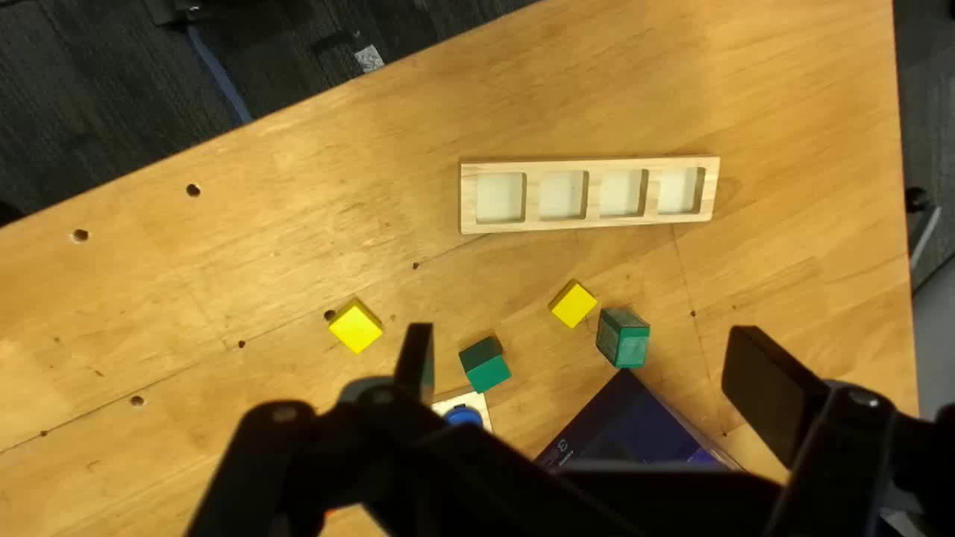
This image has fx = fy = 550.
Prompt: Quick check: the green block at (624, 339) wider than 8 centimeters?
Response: no

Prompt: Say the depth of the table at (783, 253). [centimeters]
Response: 49.8 centimeters or so.

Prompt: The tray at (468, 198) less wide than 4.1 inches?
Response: yes

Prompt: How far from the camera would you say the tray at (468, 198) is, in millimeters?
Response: Roughly 407 millimeters.

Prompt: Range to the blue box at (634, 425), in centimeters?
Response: 44.8 centimeters.

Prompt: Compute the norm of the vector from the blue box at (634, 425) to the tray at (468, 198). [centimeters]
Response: Roughly 22.9 centimeters.

